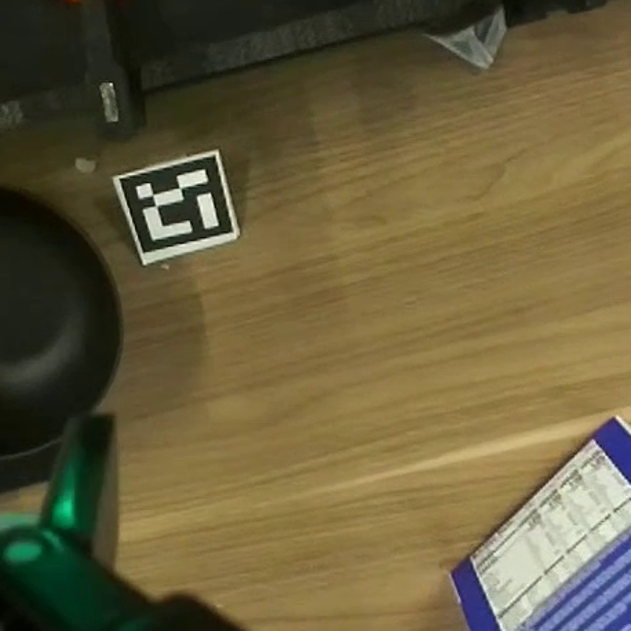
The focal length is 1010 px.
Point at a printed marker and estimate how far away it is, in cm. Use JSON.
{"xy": [177, 207], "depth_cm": 63.0}
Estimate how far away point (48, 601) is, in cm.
10.6
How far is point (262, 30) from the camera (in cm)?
58.2
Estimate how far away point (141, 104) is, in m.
0.587
